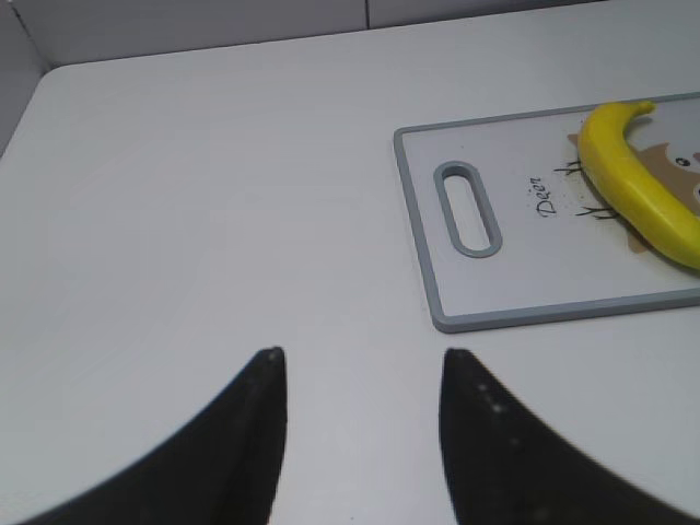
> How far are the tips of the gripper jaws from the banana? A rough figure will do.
38 cm
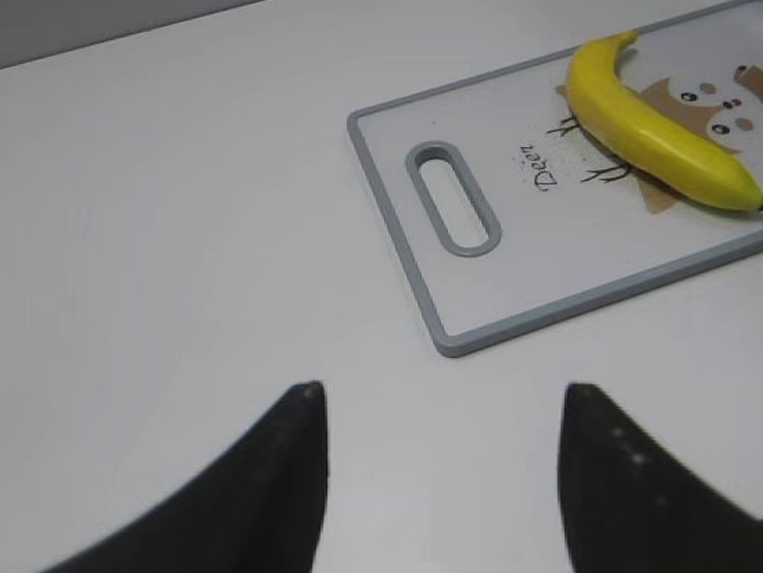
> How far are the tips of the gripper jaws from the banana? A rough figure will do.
35 cm
